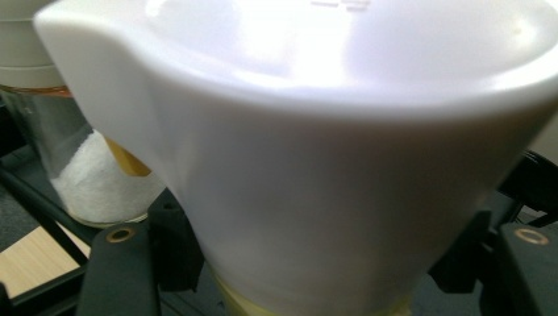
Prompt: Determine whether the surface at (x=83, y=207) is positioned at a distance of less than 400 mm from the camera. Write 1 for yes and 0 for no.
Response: 1

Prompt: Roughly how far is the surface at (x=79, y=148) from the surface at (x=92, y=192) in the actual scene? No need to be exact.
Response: About 30 mm apart.

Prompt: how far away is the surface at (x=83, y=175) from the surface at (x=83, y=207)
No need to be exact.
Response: About 26 mm, straight-line.

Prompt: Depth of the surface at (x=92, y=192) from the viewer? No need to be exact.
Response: Approximately 171 mm.

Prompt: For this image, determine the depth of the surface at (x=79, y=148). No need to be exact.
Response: Close to 156 mm.

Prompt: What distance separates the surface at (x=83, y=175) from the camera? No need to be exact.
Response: I'd say 164 mm.

